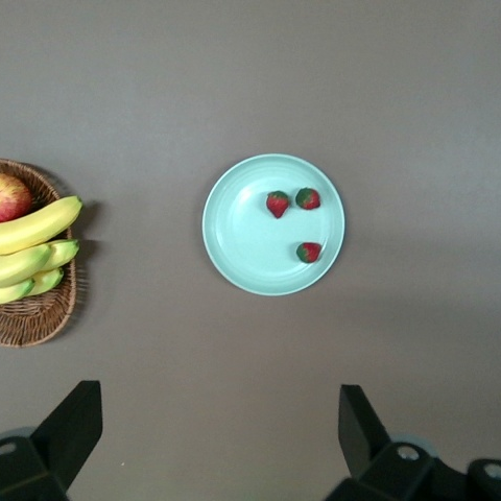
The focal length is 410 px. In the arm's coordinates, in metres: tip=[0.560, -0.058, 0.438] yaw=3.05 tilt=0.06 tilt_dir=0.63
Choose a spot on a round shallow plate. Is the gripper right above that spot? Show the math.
Round shallow plate: pixel (251, 245)
Spot straight below the gripper: (252, 259)
Error right in the image ≈ -0.002 m
Error up in the image ≈ 0.021 m
Image right, in the arm's axes = (cos(yaw), sin(yaw)) = (cos(3.05), sin(3.05)) = (-0.996, 0.091)
Image up, in the arm's axes = (-sin(yaw), cos(yaw)) = (-0.091, -0.996)
Move = error right × image right + error up × image up = -0.002 × (-0.996, 0.091) + 0.021 × (-0.091, -0.996) = (0.000, -0.021) m
Goal = tip + move = (0.560, -0.058) + (0.000, -0.021) = (0.560, -0.079) m
Distance to move = √(0.000² + (-0.021)²) = 0.021 m
Lined up (within 0.02 m)? 0.021 ≥ 0.02, so no
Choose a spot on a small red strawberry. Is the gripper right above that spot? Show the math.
Small red strawberry: pixel (277, 198)
Spot straight below the gripper: (252, 259)
Error right in the image ≈ 0.036 m
Error up in the image ≈ 0.088 m
Image right, in the arm's axes = (cos(yaw), sin(yaw)) = (cos(3.05), sin(3.05)) = (-0.996, 0.091)
Image up, in the arm's axes = (-sin(yaw), cos(yaw)) = (-0.091, -0.996)
Move = error right × image right + error up × image up = 0.036 × (-0.996, 0.091) + 0.088 × (-0.091, -0.996) = (-0.044, -0.084) m
Goal = tip + move = (0.560, -0.058) + (-0.044, -0.084) = (0.516, -0.142) m
Distance to move = √((-0.044)² + (-0.084)²) = 0.095 m
Lined up (within 0.02 m)? 0.095 ≥ 0.02, so no
